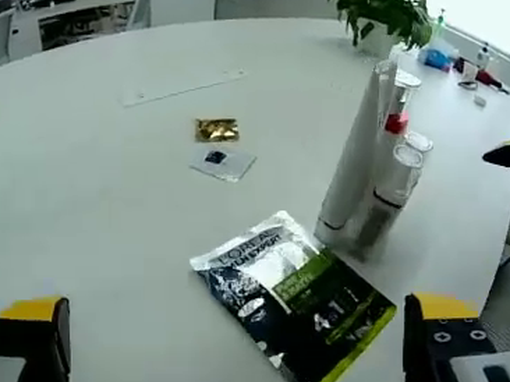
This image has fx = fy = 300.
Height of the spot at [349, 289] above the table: 0 mm
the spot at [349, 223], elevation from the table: 40 mm
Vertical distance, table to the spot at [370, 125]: 142 mm
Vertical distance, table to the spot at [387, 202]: 82 mm
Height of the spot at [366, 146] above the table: 124 mm
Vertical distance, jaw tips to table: 116 mm
